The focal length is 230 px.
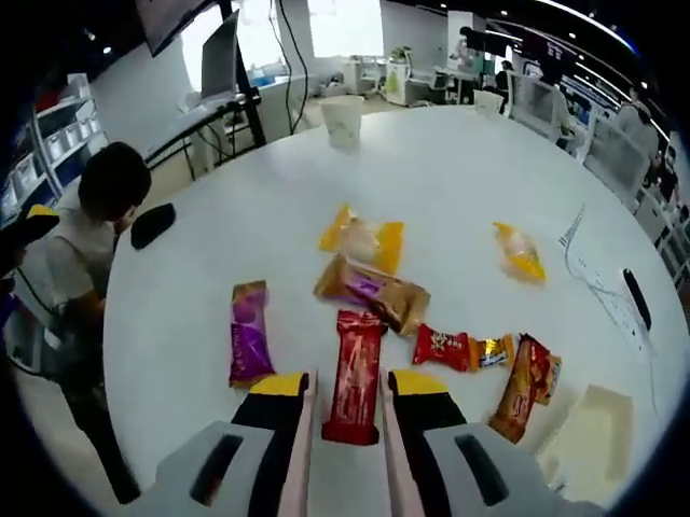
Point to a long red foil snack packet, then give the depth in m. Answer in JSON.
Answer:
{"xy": [355, 375], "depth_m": 0.137}

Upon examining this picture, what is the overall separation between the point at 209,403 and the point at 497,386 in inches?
8.94

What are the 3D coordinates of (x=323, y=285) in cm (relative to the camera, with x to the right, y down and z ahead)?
(-2.0, 1.5, 18.0)

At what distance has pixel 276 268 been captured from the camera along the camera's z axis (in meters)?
0.21

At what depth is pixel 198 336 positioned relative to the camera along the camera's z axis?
0.17 meters

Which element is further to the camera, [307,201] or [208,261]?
[307,201]

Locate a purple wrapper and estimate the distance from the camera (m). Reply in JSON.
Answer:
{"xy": [249, 333], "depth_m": 0.158}

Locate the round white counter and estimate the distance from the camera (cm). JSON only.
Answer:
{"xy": [194, 291], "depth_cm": 20.1}

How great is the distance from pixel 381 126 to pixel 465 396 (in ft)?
1.60

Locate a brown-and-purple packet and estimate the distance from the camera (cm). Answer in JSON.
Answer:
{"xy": [372, 291], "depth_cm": 16.9}

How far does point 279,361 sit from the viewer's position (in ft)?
0.52

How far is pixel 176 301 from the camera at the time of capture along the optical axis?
0.639ft

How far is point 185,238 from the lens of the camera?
25.3 centimetres

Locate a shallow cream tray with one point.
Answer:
(591, 431)

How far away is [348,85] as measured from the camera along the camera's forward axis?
3.37 metres

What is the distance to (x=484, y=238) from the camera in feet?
0.71

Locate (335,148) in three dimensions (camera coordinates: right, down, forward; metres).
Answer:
(-0.023, -0.205, 0.357)

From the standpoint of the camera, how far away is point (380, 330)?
16.0cm

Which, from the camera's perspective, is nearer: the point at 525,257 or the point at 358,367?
the point at 358,367

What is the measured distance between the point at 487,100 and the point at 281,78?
2.15 m

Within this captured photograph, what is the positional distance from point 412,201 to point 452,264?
95mm

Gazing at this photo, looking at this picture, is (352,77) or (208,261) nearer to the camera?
(208,261)
